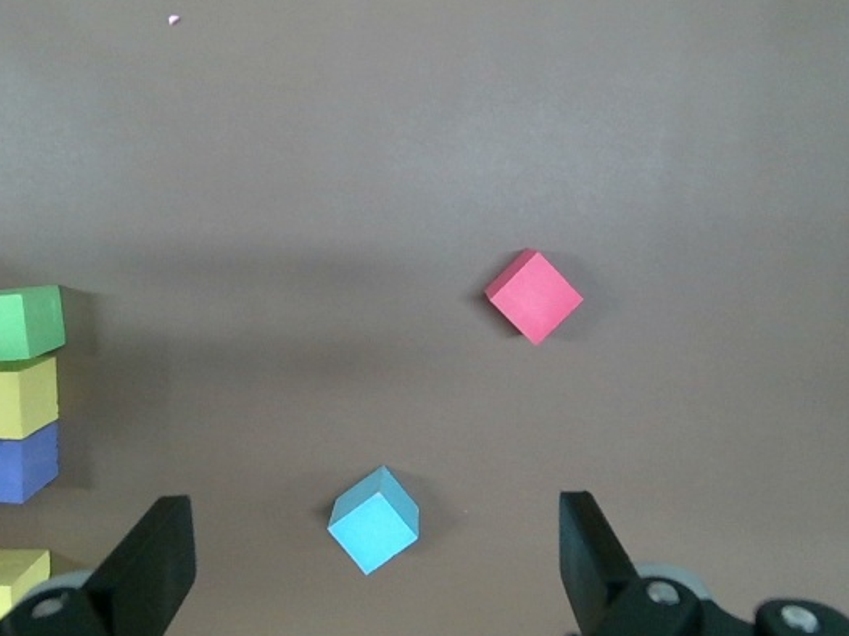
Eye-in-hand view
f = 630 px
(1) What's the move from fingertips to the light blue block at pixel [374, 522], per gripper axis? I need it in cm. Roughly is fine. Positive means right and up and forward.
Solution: [-3, -21, +38]
